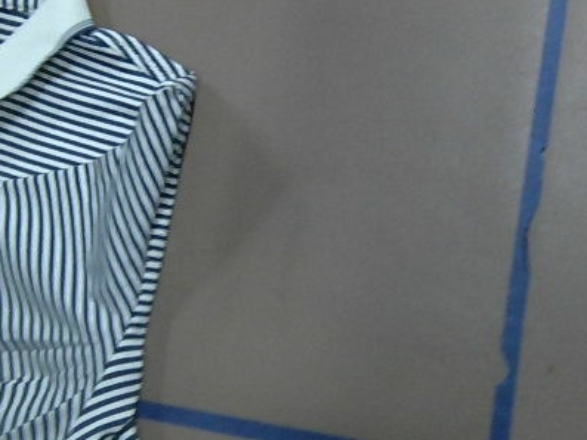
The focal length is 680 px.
What depth does the camera see pixel 422,142 at?
Options: 20.4 cm | 38.3 cm | 10.8 cm
38.3 cm
Camera distance of pixel 522,142?
Options: 37.1 cm | 160.0 cm | 77.0 cm | 332.3 cm
37.1 cm
I'd like the distance from the camera to pixel 425,191.
Options: 9.1 cm | 18.4 cm | 76.2 cm | 37.5 cm
37.5 cm
